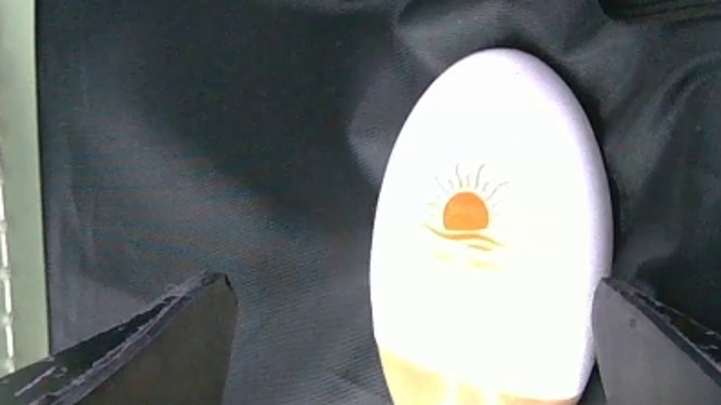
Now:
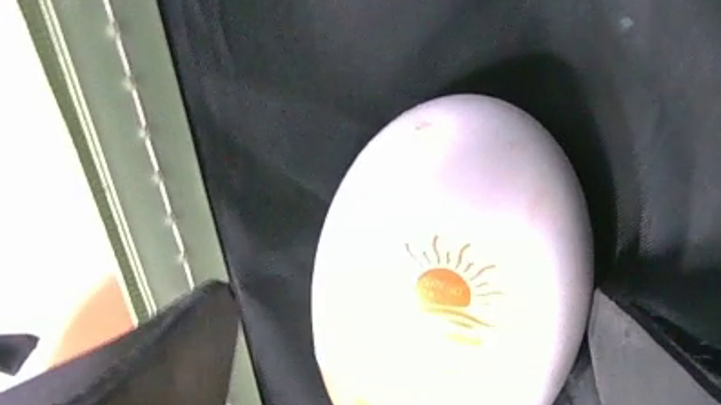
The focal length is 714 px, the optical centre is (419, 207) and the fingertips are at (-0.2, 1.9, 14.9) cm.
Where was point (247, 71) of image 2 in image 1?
[107, 270]
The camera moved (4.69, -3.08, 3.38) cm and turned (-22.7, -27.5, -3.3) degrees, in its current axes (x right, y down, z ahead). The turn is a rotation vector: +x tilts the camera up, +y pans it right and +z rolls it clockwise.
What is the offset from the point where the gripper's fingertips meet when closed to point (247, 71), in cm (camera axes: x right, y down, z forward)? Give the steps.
In image 1: (107, 270)
Lens distortion: small
With the camera's turn undone = (107, 270) rotated by (22.7, 27.5, 3.3) degrees = (471, -27)
Disparity in x = 471 − 247 = 224 px
Pixels from centre = 471 − 419 = 52 px
Depth = (focal length × move right − pixels from centre × move ahead) / disparity = (714 × 4.69 − 52 × 3.38) / 224 = (3348.66 − 175.76) / 224 = 3172.9 / 224 = 14.2 cm
Right of the camera = (x − centre x) × depth / focal length = (247 − 419) × 14.2 / 714 = -3.4 cm
Down from the camera = (y − centre y) × depth / focal length = (71 − 207) × 14.2 / 714 = -2.7 cm
From the fingertips = (right, down, depth) − fingertips = (-3.4, -2.7, 14.2) − (-0.2, 1.9, 14.9) = (-3.2, -4.6, -0.7) cm
Between the fingers? no
